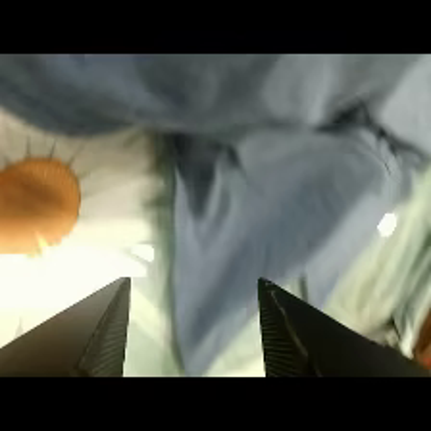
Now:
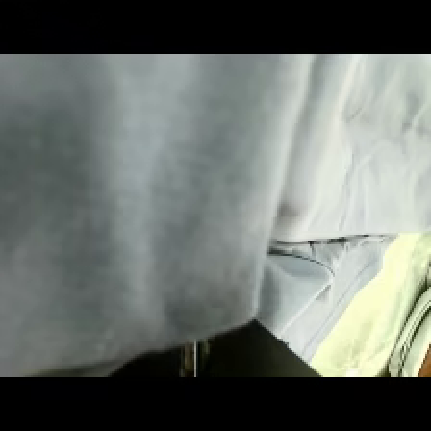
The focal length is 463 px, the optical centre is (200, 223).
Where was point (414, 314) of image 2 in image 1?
[425, 269]
